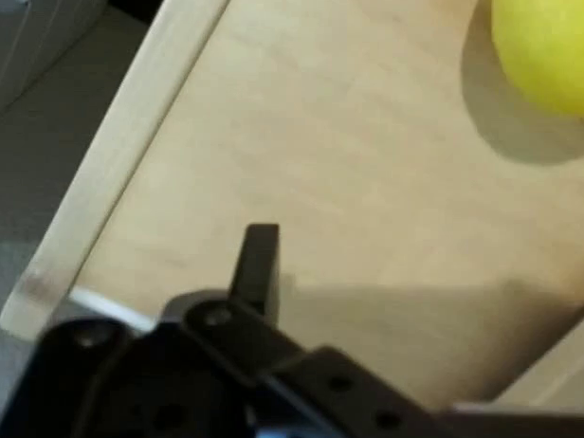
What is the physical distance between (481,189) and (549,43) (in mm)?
88

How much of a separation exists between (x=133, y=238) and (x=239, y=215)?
0.161ft

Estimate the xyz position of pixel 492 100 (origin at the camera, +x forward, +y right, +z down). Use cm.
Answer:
(25.2, 7.5, -4.4)

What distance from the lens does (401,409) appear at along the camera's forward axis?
0.088 metres

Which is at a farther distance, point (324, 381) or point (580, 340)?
point (580, 340)

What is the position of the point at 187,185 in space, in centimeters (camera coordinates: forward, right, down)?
(29.1, -4.3, -1.4)

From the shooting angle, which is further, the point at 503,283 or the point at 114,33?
the point at 114,33

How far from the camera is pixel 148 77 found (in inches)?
10.43

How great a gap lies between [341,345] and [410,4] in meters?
0.165

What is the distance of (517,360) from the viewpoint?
1.055 ft

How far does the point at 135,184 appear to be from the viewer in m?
0.294

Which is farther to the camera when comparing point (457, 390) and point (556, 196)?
point (457, 390)

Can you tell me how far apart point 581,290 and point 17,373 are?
0.335 metres

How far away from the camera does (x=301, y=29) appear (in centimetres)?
24.8

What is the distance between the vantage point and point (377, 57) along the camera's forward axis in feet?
0.818

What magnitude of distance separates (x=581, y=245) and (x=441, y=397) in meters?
0.107

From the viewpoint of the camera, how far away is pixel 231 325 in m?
0.115

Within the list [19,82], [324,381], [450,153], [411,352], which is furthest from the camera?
[19,82]

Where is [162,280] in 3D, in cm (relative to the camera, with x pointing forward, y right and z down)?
(32.2, -5.8, 2.7)

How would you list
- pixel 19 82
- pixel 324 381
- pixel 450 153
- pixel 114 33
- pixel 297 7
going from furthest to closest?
pixel 114 33 → pixel 19 82 → pixel 450 153 → pixel 297 7 → pixel 324 381

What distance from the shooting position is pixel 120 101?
273mm

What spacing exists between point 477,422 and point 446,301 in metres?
0.219

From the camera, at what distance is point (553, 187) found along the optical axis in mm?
269
